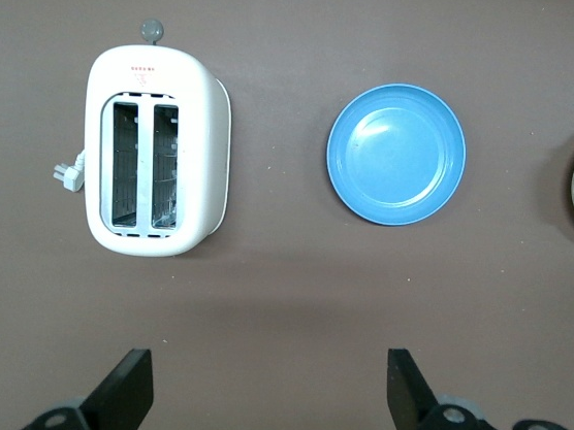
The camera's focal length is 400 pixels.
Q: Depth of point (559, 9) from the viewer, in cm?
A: 55.6cm.
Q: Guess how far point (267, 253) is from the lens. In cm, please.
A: 59.5cm.
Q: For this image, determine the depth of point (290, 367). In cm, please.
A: 61.9cm.
